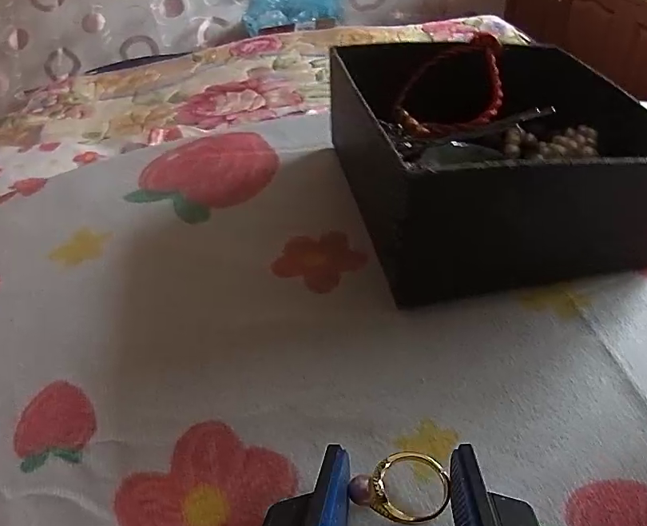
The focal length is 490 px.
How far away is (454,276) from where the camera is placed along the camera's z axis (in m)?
0.163

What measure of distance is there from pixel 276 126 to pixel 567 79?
16.5 cm

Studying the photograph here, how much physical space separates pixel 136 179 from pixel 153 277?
8.7 centimetres

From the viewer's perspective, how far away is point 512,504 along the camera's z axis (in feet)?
0.271

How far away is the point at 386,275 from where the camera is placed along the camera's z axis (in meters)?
0.182

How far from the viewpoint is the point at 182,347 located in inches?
6.54

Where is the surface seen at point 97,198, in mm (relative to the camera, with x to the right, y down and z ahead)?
(-123, -38, 246)

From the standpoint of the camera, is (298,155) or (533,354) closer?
(533,354)

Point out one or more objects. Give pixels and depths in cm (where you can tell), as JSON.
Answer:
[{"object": "bed", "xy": [243, 354], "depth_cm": 16.2}, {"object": "black open box", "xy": [514, 186], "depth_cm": 14.1}, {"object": "gold ring", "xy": [412, 488]}, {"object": "red braided cord", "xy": [456, 86]}]

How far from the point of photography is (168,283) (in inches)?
7.54

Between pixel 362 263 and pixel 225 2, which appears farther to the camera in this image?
pixel 225 2

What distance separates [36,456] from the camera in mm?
137

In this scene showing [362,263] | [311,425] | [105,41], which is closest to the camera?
[311,425]

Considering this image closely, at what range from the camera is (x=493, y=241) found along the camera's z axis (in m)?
0.155

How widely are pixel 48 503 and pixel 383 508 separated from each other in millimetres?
106

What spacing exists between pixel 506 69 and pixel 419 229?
0.485 feet

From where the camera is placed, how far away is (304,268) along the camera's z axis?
19.1 centimetres

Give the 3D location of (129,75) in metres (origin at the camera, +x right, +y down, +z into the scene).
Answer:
(-0.522, -0.505, 1.169)
